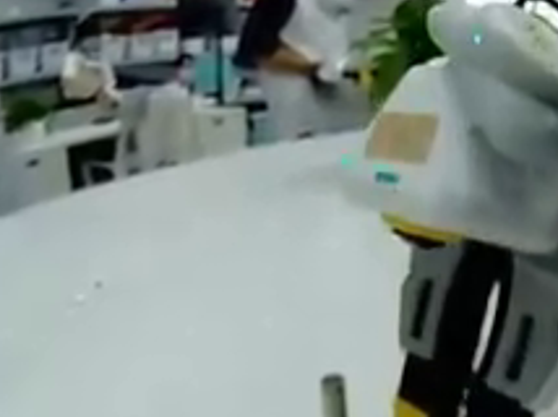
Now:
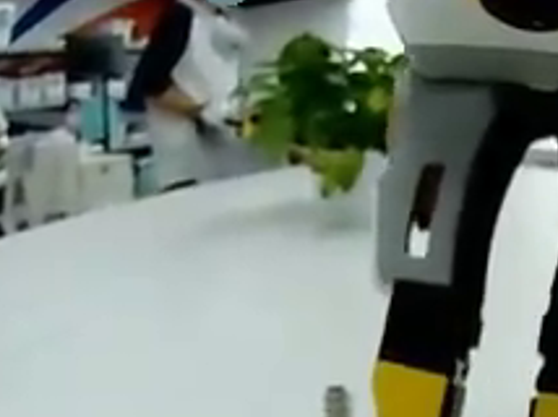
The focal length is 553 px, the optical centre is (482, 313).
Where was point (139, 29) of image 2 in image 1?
out of view
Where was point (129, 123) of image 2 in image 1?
[242, 78]
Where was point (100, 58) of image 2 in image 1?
[213, 15]
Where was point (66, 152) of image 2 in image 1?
[179, 104]
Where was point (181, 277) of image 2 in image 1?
[297, 218]
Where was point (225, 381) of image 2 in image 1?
[337, 310]
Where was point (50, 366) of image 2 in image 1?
[165, 290]
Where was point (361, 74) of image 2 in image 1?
hidden
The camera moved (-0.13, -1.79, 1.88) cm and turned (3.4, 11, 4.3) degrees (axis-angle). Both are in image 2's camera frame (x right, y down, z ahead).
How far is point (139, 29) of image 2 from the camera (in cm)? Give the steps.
Same point in image 1: out of view, so can't triangulate
Depth by eye ≈ 385.4 cm
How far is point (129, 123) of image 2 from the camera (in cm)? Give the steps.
Same point in image 1: (242, 78)
Lens distortion: too large to triangulate
Depth by eye ≈ 343.7 cm
